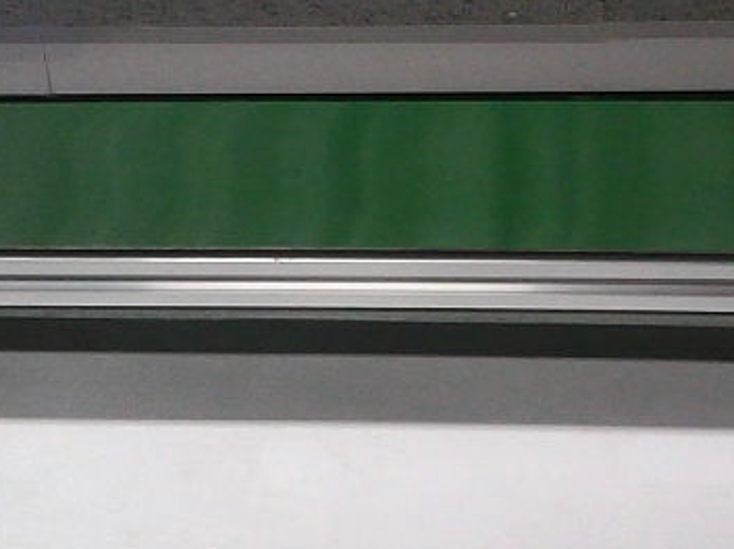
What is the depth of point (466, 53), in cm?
68.7
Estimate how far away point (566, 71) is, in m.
0.686
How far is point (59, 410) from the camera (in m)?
0.389
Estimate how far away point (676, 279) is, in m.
0.359
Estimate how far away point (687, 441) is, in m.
0.366
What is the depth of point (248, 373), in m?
0.409
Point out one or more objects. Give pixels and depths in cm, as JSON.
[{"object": "aluminium conveyor frame rail", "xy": [599, 285], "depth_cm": 36.0}, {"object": "grey cabinet front panel", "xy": [653, 59], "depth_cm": 67.9}]
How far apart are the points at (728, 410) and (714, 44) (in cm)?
35.1
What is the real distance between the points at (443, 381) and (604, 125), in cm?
13.7
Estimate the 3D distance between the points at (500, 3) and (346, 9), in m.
0.099
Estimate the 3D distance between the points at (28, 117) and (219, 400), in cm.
18.0
